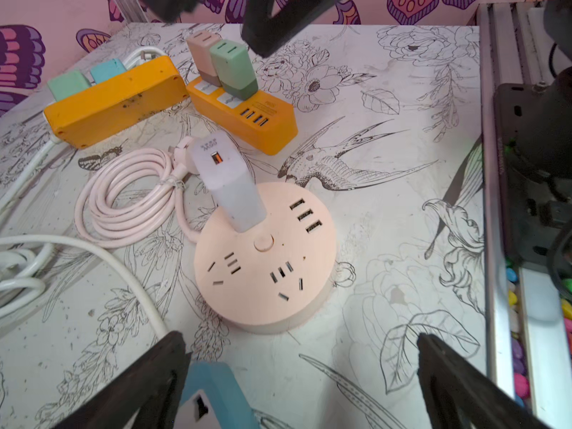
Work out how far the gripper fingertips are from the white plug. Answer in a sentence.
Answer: The white plug lies roughly 92 mm from the fingertips.
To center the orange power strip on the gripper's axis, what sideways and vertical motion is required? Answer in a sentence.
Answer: In the plane normal to the approach direction, the tool must move to align with the orange power strip by 61 mm to the left and 56 mm up.
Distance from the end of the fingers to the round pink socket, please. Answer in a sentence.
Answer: The gap between the jaw tips and the round pink socket is about 74 mm.
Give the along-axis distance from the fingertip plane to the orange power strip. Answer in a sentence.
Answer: In the pointing direction, the distance still to close between the jaws and the orange power strip is 210 mm.
